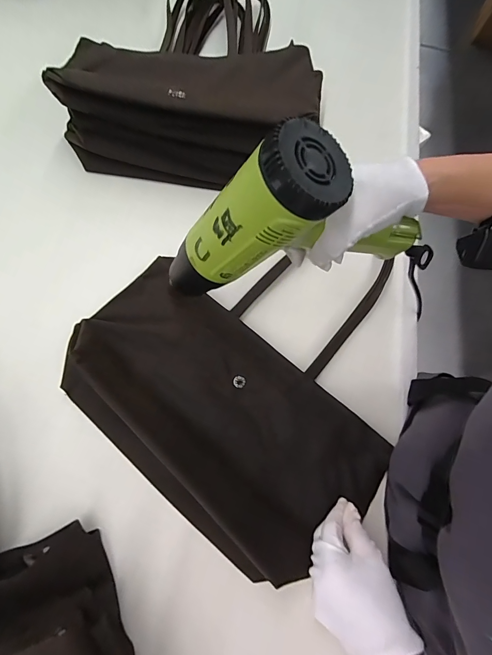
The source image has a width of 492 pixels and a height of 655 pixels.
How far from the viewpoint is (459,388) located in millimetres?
404

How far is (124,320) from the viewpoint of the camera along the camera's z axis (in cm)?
44.8

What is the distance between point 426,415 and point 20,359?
21.02 inches

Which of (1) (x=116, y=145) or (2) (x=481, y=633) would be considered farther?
(1) (x=116, y=145)

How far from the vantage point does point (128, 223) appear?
53.1 cm

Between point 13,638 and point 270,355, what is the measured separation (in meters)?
0.372

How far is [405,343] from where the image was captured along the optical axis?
1.747 feet

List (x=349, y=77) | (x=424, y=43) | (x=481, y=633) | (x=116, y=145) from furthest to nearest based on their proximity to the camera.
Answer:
(x=424, y=43) > (x=349, y=77) > (x=116, y=145) > (x=481, y=633)

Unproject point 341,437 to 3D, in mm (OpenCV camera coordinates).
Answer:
(116, 136, 439)

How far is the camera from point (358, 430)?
17.38 inches

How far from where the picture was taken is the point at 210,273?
1.057 feet

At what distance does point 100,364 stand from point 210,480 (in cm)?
18.6

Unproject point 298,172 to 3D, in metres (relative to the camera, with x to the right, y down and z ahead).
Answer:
(0.033, -0.101, 0.216)

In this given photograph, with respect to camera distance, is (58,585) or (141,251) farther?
(141,251)

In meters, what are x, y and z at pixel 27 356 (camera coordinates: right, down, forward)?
(-0.312, 0.040, 0.461)

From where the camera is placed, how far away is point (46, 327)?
0.483 metres

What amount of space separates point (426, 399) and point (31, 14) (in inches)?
42.01

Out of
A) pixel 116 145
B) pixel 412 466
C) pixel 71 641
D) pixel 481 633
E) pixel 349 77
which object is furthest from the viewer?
pixel 349 77

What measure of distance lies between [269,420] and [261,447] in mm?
35

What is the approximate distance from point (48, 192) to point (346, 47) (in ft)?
2.787

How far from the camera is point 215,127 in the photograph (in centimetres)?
47.3

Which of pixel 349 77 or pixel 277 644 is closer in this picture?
pixel 277 644

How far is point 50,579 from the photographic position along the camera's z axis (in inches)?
12.91
